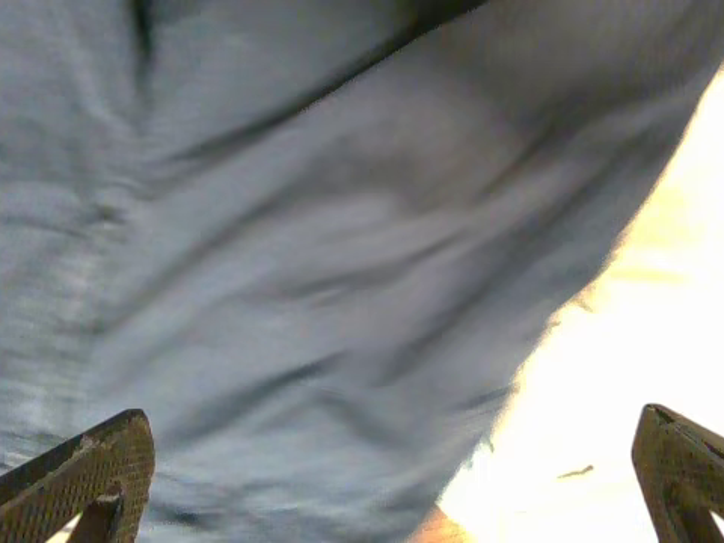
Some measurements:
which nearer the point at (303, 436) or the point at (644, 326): point at (644, 326)
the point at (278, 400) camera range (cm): 29
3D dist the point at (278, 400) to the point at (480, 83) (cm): 21
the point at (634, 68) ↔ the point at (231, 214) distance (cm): 23
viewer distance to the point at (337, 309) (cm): 28
